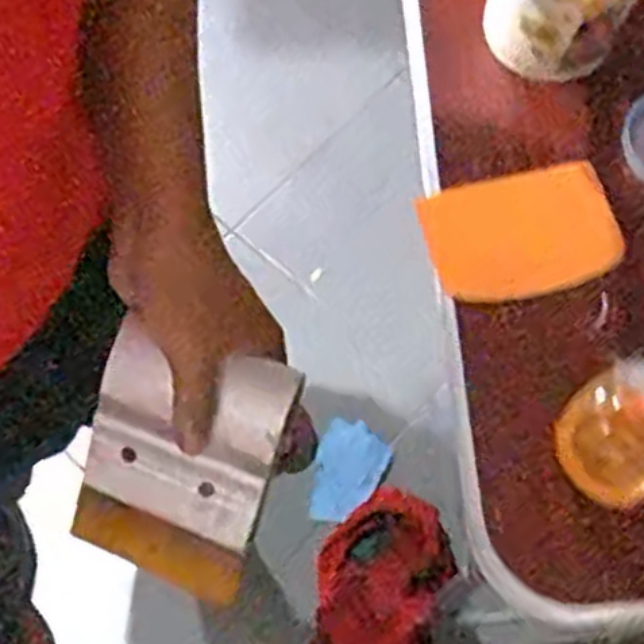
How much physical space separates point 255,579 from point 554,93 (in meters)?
0.78

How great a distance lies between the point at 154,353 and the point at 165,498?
8.0cm

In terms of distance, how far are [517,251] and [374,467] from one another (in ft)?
2.19

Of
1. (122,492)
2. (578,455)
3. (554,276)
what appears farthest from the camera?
(554,276)

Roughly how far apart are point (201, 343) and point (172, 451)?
62mm

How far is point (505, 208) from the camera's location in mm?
708

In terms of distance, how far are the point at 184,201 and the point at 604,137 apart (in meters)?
0.41

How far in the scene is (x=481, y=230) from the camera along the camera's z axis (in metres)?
0.70

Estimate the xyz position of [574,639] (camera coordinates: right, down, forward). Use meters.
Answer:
(0.329, 0.412, 1.237)

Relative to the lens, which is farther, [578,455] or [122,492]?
[578,455]

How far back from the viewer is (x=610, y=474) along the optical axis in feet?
1.95

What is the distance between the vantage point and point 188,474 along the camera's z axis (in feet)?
1.61

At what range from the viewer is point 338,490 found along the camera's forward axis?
1309 millimetres

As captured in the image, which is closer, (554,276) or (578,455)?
(578,455)

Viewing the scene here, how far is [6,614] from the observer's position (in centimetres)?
80.4

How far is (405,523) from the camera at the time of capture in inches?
50.07

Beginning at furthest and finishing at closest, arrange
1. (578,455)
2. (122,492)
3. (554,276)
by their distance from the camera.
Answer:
(554,276), (578,455), (122,492)

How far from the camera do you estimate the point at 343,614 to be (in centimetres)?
125.7

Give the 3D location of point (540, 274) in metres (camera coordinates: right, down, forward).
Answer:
(0.161, -0.035, 0.694)

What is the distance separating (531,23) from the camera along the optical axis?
0.71m

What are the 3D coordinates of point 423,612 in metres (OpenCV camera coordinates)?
(0.131, 0.372, 1.230)

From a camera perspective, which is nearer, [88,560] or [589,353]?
[589,353]

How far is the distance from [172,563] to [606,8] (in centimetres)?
48.5
